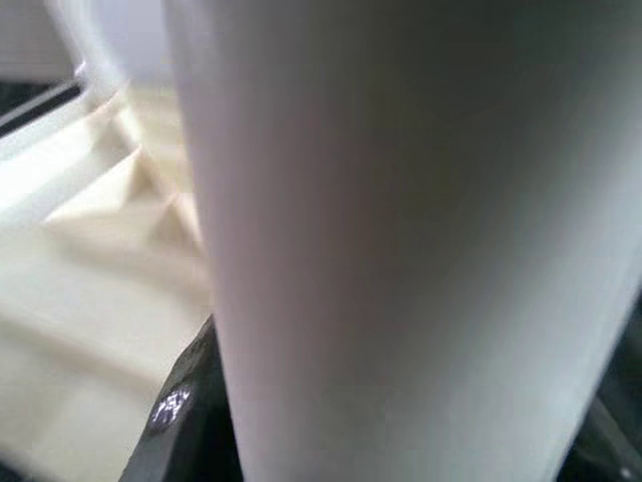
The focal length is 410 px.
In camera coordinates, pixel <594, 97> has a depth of 46mm.
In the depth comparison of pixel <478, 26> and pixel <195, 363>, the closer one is pixel <478, 26>.
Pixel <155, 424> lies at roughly 58mm from the camera.
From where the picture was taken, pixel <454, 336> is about 54mm away.
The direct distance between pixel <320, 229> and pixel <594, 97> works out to 35mm.
